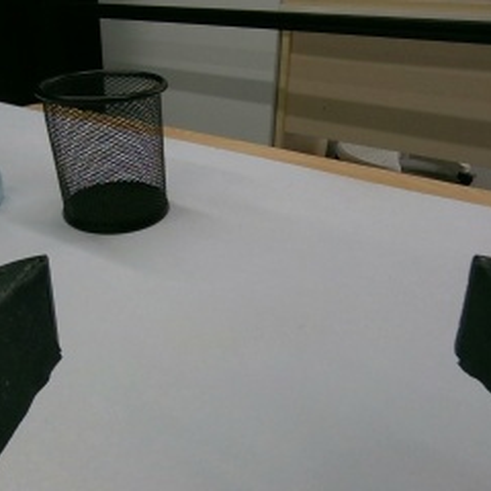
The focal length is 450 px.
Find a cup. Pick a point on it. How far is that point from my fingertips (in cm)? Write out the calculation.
Where the fingertips would meet: pixel (251, 270), depth ≈ 11.2 cm
Cup: pixel (103, 105), depth ≈ 27.5 cm
Forward = object depth - fingertip depth = 27.5 - 11.2 = 16.3 cm
Right of the fingertips ≈ -7.9 cm
Down from the fingertips ≈ -9.3 cm
Straight-line distance = √(forward² + right² + down²) = √(16.3² + (-7.9)² + (-9.3)²) = 20.4 cm
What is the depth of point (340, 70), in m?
1.369
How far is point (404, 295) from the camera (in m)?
0.263
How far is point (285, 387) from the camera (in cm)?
20.3
